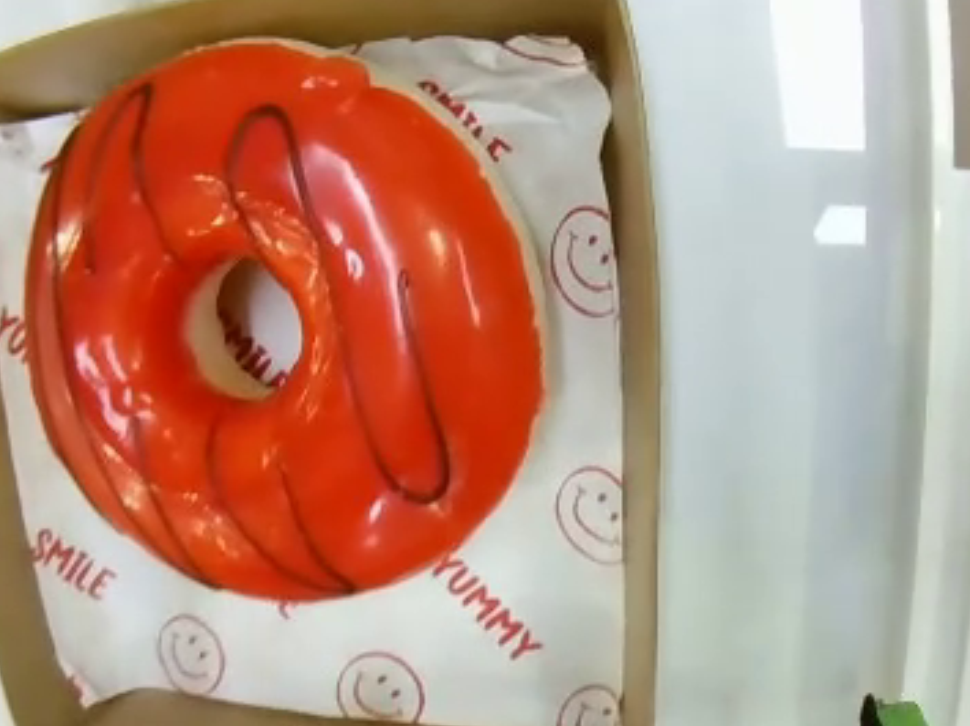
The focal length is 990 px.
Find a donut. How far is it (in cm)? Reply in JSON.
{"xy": [261, 149], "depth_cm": 13.4}
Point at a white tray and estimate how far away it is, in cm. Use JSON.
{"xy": [856, 291], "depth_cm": 15.1}
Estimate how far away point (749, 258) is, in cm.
15.6
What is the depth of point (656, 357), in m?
0.146
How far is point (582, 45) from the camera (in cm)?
14.4
